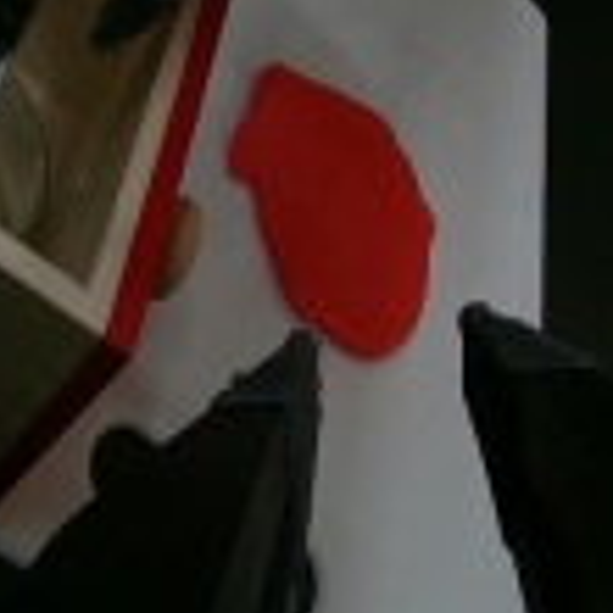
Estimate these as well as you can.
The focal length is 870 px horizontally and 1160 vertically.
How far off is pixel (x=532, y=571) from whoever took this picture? Seen from the camera, pixel (x=532, y=571) lies at a depth of 119 mm.
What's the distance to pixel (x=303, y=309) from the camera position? The camera sees pixel (x=303, y=309) at a depth of 307 mm.
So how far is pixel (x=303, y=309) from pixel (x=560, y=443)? A straight line from pixel (x=303, y=309) to pixel (x=560, y=443) would be 210 mm long.
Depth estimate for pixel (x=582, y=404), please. Pixel (x=582, y=404) sits 104 mm from the camera.
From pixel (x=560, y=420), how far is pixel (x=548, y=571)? The vector from pixel (x=560, y=420) to pixel (x=548, y=571) has a length of 23 mm.
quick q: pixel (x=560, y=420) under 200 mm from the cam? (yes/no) Yes
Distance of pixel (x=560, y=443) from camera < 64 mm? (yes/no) No
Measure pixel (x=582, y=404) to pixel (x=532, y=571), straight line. Pixel (x=582, y=404) and pixel (x=532, y=571) are 24 mm apart.
